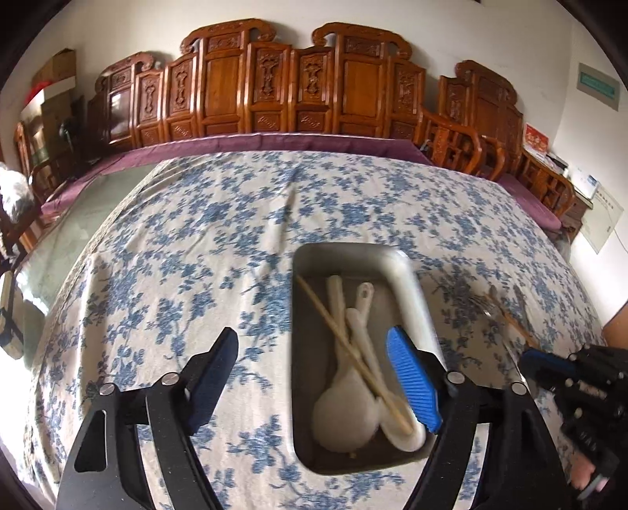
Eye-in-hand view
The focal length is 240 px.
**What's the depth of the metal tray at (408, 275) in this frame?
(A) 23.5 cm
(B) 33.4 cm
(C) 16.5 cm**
(A)

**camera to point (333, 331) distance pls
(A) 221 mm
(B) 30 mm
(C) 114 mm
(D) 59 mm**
(A)

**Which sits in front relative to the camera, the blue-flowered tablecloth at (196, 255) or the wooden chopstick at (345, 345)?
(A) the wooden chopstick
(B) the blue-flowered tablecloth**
(A)

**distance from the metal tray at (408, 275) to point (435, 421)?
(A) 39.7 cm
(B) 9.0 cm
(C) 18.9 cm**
(C)

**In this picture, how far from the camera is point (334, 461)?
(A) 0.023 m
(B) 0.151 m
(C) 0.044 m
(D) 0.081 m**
(B)

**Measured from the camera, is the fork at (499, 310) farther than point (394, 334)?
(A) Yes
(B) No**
(A)

